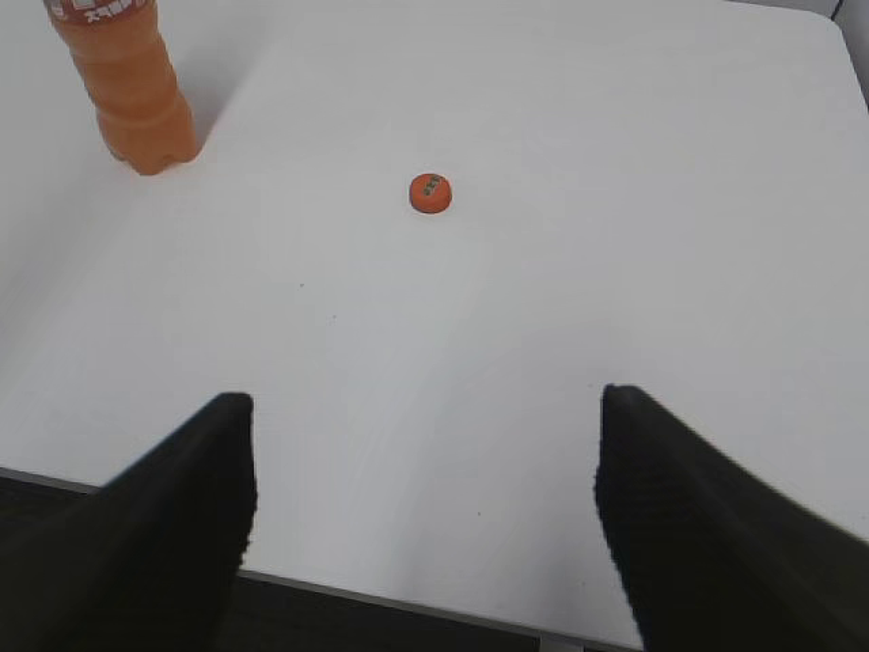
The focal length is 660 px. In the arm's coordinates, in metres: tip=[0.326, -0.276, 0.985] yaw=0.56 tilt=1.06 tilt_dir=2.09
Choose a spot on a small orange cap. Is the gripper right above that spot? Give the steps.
Small orange cap: pixel (429, 189)
Spot straight below the gripper: (396, 648)
Gap right in the picture ≈ 0.019 m
Gap up in the picture ≈ 0.276 m
Picture right, in the arm's axes = (cos(yaw), sin(yaw)) = (cos(0.56), sin(0.56)) = (0.847, 0.531)
Picture up, in the arm's axes = (-sin(yaw), cos(yaw)) = (-0.531, 0.847)
Move = gap right · picture right + gap up · picture up = 0.019 · (0.847, 0.531) + 0.276 · (-0.531, 0.847) = (-0.130, 0.244) m
New position = tip + move = (0.326, -0.276) + (-0.130, 0.244) = (0.196, -0.032) m
Length of the move = √((-0.130)² + 0.244²) = 0.276 m
Lined up (within 0.02 m)? 0.276 ≥ 0.02, so no
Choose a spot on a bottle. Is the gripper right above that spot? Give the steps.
Bottle: pixel (116, 44)
Spot straight below the gripper: (396, 648)
Gap right in the picture ≈ -0.174 m
Gap up in the picture ≈ 0.316 m
Picture right, in the arm's axes = (cos(yaw), sin(yaw)) = (cos(0.56), sin(0.56)) = (0.847, 0.531)
Picture up, in the arm's axes = (-sin(yaw), cos(yaw)) = (-0.531, 0.847)
Move = gap right · picture right + gap up · picture up = -0.174 · (0.847, 0.531) + 0.316 · (-0.531, 0.847) = (-0.315, 0.175) m
New position = tip + move = (0.326, -0.276) + (-0.315, 0.175) = (0.011, -0.101) m
Length of the move = √((-0.315)² + 0.175²) = 0.360 m
Lined up (within 0.02 m)? 0.360 ≥ 0.02, so no
